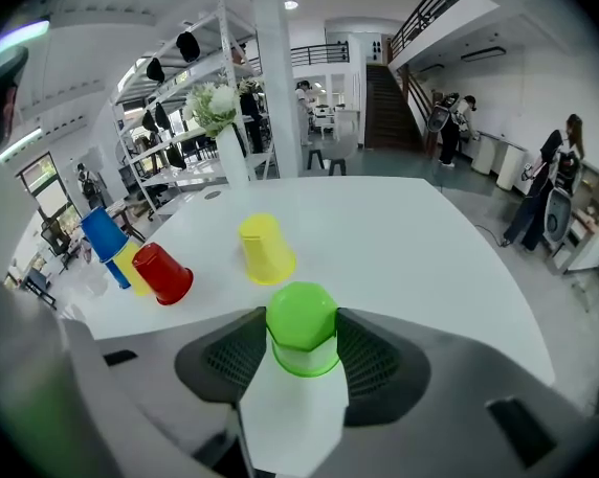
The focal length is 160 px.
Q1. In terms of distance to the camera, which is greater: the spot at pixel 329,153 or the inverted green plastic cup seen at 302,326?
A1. The spot at pixel 329,153.

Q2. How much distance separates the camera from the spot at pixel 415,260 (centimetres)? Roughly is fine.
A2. 21 centimetres.

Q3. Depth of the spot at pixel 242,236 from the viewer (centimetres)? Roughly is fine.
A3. 18 centimetres.

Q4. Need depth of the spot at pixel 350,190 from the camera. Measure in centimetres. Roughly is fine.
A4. 40 centimetres.

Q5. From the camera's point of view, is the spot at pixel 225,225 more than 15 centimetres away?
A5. Yes.

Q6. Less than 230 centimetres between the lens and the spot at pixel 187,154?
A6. No.

